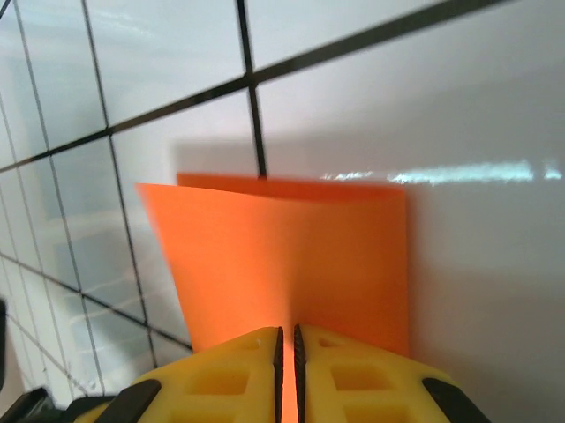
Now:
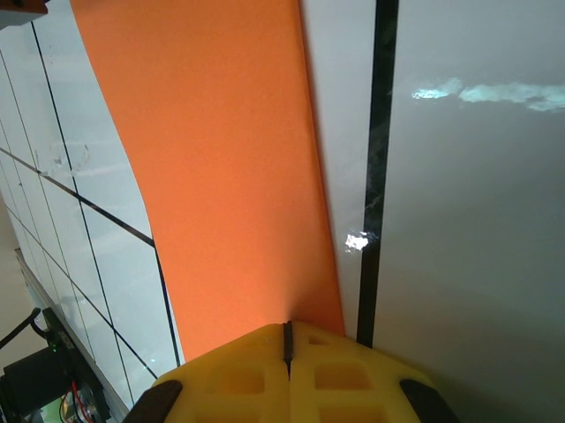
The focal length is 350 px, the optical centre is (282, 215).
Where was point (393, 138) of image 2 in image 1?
out of view
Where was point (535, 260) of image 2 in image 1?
out of view
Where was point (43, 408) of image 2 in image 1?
out of view
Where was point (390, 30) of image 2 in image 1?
out of view
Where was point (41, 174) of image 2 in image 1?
[72, 379]
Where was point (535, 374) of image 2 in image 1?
out of view
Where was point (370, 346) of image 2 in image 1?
on the gripper
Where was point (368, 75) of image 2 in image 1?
out of view
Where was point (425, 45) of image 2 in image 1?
out of view
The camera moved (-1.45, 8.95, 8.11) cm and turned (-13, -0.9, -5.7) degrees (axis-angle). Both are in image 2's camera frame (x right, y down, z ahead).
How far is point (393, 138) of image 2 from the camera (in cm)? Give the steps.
Match in image 1: out of view, so can't triangulate
Depth ≈ 5.9 cm
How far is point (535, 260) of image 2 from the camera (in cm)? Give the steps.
Match in image 1: out of view, so can't triangulate
Depth ≈ 4.9 cm
